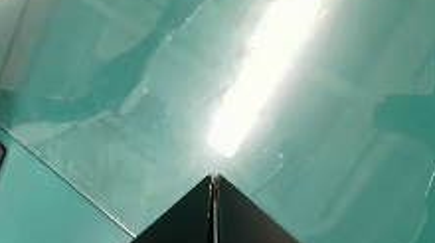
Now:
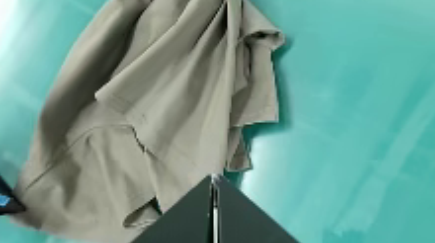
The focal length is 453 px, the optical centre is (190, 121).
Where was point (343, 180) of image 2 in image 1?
out of view
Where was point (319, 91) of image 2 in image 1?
out of view
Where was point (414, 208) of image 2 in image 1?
out of view
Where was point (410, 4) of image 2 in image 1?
out of view
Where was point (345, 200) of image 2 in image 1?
out of view
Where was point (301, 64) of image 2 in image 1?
out of view
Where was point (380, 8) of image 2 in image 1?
out of view
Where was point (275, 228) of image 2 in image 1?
on the gripper
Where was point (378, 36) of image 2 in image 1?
out of view
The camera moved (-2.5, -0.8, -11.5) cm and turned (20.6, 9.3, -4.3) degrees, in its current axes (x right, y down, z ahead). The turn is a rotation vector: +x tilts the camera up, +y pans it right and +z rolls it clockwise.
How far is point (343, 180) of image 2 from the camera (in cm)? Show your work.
In image 1: out of view, so can't triangulate
Depth by eye ≈ 51.5 cm
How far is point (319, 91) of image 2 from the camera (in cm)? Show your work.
In image 1: out of view, so can't triangulate
Depth by eye ≈ 54.2 cm
